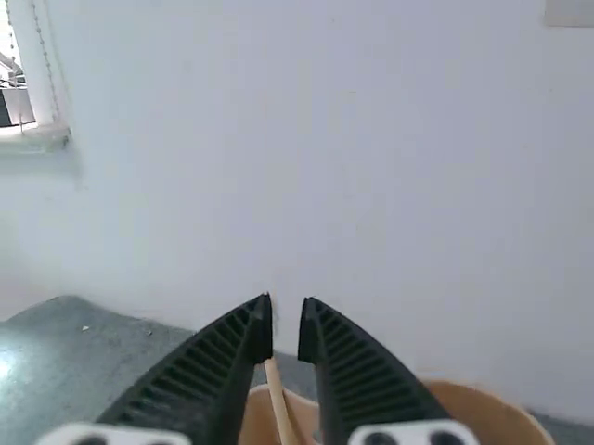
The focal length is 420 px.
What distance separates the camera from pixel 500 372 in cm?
43.3

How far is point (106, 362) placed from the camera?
55.4cm

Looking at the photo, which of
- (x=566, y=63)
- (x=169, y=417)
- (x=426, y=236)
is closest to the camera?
(x=169, y=417)

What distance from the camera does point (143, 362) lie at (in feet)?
1.789

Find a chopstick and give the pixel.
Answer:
(276, 400)

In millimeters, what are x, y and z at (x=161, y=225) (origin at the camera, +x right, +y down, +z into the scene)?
(-174, 10, 559)

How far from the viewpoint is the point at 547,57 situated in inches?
12.49

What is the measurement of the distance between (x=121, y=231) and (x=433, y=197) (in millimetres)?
426

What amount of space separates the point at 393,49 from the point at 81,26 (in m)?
0.365

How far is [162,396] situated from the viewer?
0.276 ft

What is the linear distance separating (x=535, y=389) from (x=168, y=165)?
1.540 ft

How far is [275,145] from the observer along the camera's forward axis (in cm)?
44.3

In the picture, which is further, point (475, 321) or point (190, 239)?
point (190, 239)

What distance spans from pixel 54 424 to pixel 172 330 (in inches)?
7.18

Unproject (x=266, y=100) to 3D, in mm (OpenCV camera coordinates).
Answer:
(-26, -119, 427)

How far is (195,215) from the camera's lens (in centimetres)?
52.8

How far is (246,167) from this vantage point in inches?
18.48

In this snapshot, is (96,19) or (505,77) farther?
(96,19)
